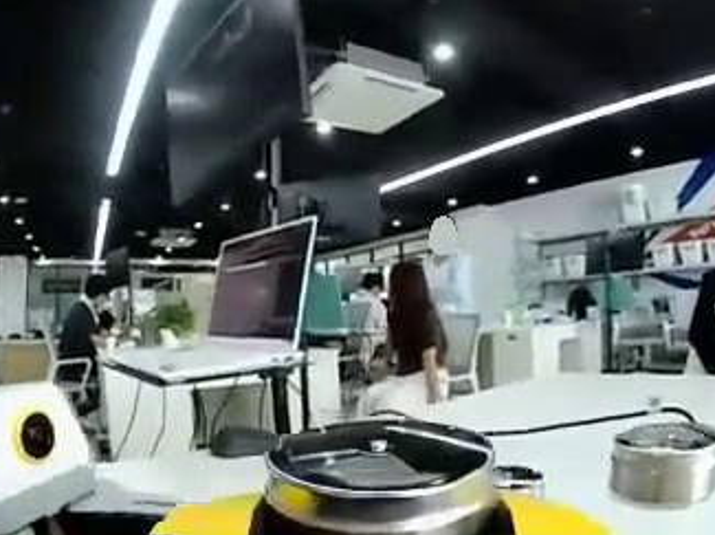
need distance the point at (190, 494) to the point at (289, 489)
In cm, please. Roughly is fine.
About 42 centimeters, straight-line.

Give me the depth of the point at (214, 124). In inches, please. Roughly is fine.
About 35 inches from the camera.

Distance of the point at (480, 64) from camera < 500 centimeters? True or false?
True.

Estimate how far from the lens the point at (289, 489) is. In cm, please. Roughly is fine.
Its depth is about 9 centimeters.

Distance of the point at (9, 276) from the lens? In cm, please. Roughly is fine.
528 centimeters or so.

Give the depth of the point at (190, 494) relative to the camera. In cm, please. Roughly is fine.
Approximately 42 centimeters.

